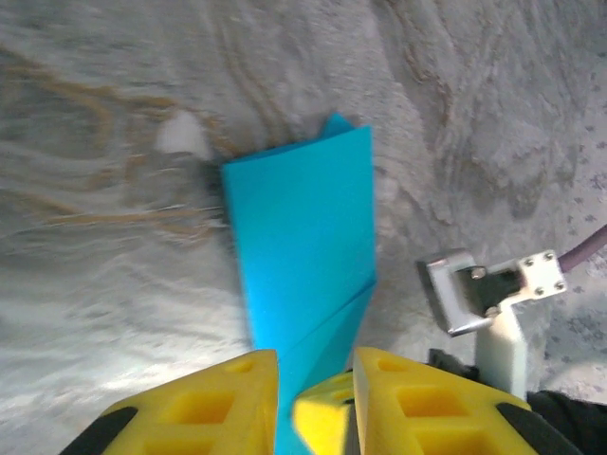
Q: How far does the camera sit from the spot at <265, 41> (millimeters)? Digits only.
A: 162
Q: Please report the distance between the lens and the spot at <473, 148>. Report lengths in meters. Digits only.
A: 0.308
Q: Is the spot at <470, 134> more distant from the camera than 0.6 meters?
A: no
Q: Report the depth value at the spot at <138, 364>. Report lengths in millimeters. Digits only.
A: 143
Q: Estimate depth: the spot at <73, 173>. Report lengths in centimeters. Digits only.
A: 12.0
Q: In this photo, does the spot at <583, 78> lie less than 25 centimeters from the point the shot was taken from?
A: no
